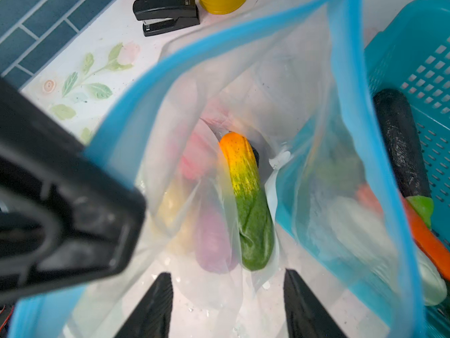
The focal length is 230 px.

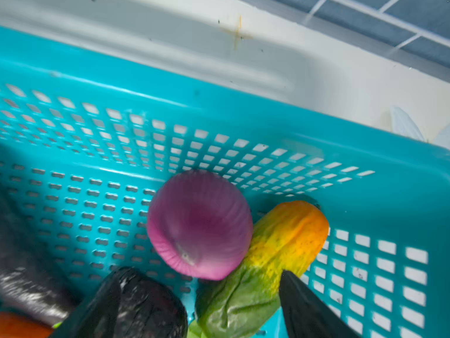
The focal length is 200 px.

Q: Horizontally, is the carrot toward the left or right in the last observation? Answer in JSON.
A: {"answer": "left"}
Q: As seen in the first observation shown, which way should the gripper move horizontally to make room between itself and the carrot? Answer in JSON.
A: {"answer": "left"}
